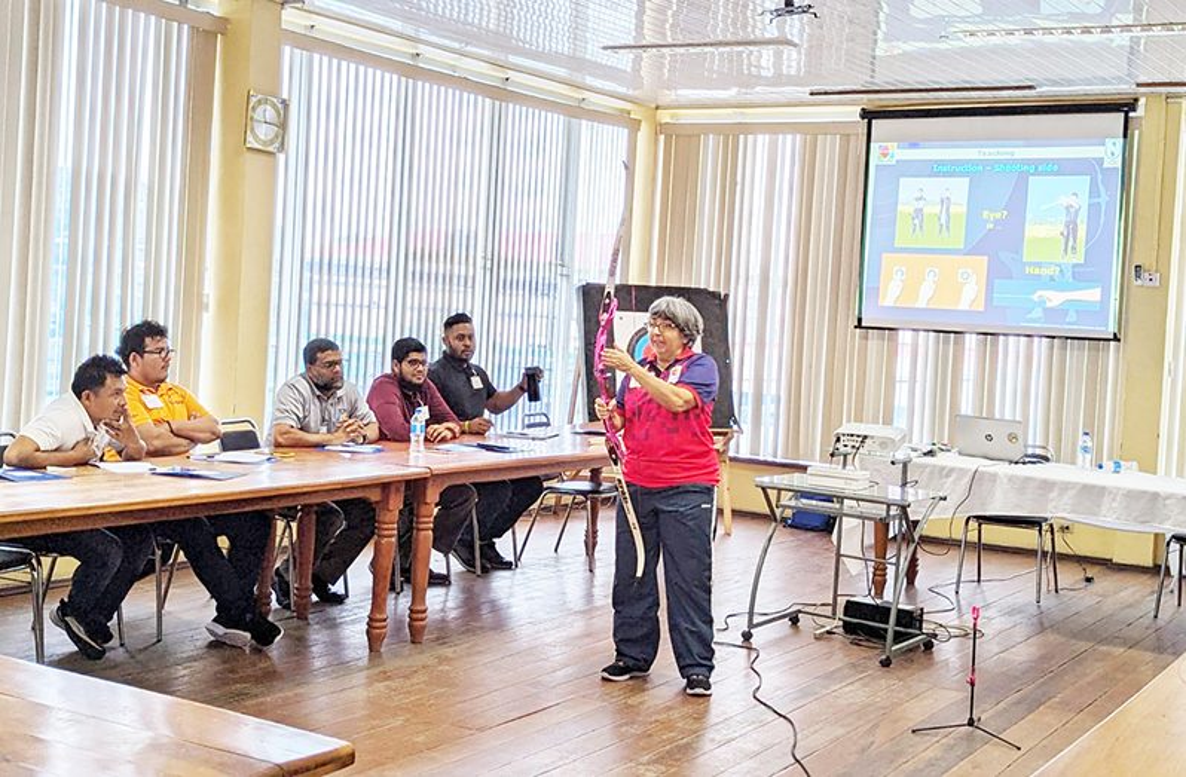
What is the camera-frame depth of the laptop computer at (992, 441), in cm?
690.2
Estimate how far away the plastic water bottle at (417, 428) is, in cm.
606.6
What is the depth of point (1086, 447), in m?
7.512
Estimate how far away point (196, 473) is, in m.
4.898
